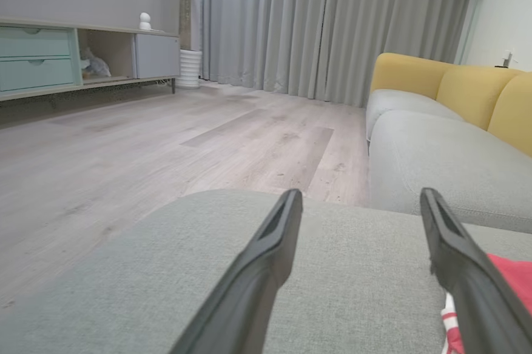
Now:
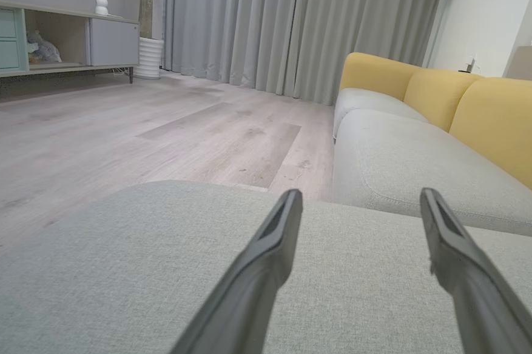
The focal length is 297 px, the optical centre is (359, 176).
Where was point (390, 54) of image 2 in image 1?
[421, 53]
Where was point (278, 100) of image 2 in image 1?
[310, 104]
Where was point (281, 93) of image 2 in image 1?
[313, 97]
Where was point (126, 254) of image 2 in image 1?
[191, 267]
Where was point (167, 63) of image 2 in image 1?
[205, 73]
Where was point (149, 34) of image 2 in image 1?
[188, 46]
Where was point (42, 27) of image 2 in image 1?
[93, 44]
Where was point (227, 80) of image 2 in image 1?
[261, 86]
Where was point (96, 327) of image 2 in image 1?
[170, 345]
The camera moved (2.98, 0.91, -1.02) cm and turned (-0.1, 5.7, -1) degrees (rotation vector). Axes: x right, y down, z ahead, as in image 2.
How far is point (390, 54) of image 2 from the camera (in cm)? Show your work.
Match in image 1: (421, 53)
Lens distortion: small
With the camera's turn undone = (421, 53) rotated by (0.1, -5.7, 1) degrees = (393, 55)
Disparity in x = 393 - 390 = 3 px, too small to triangulate
Depth ≈ 353.5 cm
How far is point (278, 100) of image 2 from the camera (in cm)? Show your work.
Match in image 1: (310, 104)
Lens distortion: small
With the camera's turn undone = (310, 104) rotated by (0.1, -5.7, 1) degrees = (280, 101)
Disparity in x = 280 - 278 = 2 px, too small to triangulate
Depth ≈ 320.0 cm
